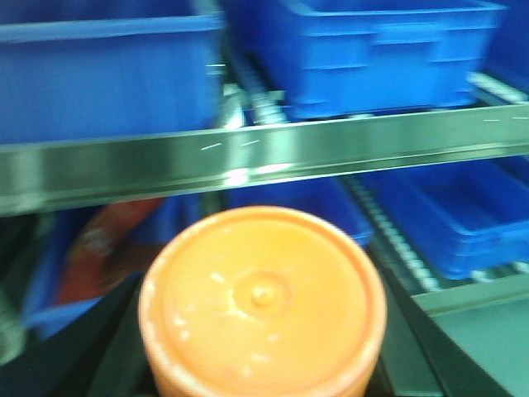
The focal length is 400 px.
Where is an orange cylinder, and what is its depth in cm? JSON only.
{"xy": [263, 302], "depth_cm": 8.5}
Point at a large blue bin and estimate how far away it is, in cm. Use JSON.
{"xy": [92, 68], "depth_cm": 50.8}
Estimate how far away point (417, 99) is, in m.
0.692
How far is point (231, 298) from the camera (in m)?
0.085
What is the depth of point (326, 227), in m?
0.097
